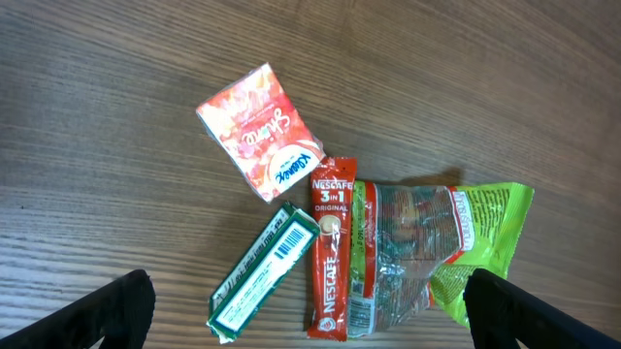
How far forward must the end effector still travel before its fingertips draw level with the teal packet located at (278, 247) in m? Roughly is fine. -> 0.10
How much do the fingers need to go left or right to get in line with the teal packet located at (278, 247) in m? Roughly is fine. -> left: 0.02
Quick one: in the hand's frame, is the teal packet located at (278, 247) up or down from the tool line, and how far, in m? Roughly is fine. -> down: 0.06
